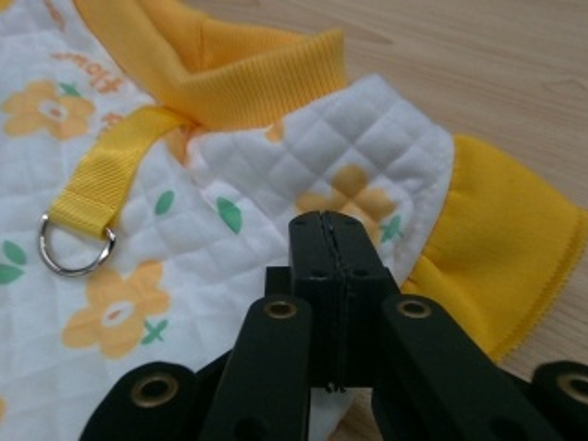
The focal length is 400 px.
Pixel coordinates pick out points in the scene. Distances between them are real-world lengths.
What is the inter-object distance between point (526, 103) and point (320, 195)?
104mm

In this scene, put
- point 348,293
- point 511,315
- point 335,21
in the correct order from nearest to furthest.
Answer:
1. point 348,293
2. point 511,315
3. point 335,21

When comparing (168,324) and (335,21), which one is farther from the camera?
(335,21)

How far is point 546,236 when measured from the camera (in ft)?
0.30

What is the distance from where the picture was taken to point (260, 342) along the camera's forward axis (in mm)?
61

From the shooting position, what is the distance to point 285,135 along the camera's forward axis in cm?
10.5

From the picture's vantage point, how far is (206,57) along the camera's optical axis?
134 millimetres

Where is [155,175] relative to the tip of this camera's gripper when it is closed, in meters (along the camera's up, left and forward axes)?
(0.019, 0.047, 0.003)

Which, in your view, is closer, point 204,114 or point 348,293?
point 348,293

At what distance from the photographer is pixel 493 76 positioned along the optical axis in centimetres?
16.1

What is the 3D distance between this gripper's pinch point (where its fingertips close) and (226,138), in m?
0.04

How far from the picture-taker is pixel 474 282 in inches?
3.82

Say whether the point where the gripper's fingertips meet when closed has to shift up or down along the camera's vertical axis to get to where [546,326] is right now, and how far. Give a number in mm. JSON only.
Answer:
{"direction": "down", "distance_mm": 22}

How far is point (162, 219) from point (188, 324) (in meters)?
0.03

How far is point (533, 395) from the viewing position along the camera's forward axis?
0.06 meters

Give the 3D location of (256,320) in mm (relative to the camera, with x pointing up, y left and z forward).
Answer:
(-17, 6, 67)

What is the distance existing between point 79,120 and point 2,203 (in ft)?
0.12

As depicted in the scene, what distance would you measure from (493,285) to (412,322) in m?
0.04

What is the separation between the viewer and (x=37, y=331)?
0.326 ft

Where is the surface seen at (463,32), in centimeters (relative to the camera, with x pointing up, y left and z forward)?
(8.4, -7.6, 17.8)

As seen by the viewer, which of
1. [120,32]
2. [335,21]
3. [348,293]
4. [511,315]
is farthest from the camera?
[335,21]

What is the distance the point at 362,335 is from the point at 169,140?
0.08 meters

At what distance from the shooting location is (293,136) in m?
0.10

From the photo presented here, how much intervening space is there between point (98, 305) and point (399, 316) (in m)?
0.08

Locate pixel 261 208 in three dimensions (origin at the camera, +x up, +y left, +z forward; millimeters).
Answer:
(3, 9, 110)

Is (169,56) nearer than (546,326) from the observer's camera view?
No

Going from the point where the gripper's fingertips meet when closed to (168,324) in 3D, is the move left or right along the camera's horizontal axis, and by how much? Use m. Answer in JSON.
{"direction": "left", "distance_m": 0.039}
